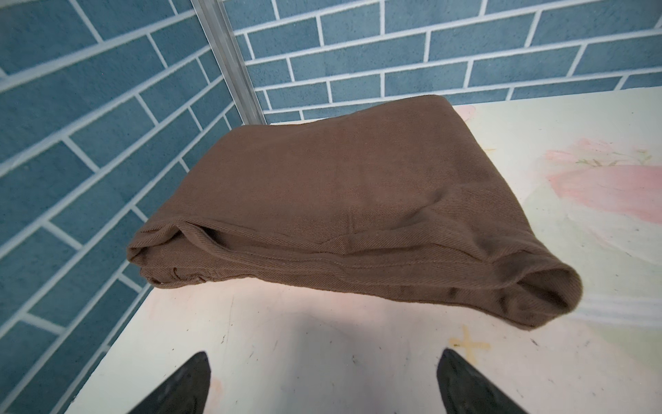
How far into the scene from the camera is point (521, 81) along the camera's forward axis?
337 millimetres

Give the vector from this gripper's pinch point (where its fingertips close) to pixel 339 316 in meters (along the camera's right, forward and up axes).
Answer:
(0.014, 0.087, -0.017)

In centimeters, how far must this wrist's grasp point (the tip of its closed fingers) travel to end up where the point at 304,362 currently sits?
8.2

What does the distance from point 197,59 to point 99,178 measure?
223 mm

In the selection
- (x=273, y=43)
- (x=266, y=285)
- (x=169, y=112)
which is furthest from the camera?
(x=273, y=43)

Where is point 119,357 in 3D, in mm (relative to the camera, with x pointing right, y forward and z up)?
(-172, 195, -104)

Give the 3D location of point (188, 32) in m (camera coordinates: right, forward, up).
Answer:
(-0.196, 0.337, 0.261)

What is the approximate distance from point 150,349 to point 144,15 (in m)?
0.35

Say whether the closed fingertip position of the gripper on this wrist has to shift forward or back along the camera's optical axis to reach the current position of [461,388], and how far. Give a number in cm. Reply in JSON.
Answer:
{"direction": "back", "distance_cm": 1.9}

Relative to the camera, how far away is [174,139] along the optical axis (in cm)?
32.5

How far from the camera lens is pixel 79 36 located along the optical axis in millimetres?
224

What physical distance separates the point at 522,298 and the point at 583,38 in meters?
0.36

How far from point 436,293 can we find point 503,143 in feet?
0.73

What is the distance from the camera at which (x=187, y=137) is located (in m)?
0.34

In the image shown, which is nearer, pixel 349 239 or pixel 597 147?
pixel 349 239

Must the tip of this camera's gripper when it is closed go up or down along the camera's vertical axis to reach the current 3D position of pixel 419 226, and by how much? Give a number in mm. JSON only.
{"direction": "up", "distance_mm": 49}

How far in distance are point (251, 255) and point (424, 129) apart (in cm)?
23.6

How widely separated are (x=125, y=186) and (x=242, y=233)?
0.18 m

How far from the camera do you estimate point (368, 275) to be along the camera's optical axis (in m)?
0.17

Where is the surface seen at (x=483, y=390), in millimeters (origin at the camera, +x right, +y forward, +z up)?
(47, 68, -45)

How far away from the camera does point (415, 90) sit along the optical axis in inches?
14.94

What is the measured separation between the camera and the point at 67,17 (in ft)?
0.71

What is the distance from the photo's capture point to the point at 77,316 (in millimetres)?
233

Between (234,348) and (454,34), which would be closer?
(234,348)

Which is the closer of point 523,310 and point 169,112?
point 523,310

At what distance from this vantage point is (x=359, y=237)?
0.615 feet

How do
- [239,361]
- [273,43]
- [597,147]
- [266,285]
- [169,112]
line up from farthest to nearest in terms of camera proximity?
[273,43], [169,112], [597,147], [266,285], [239,361]
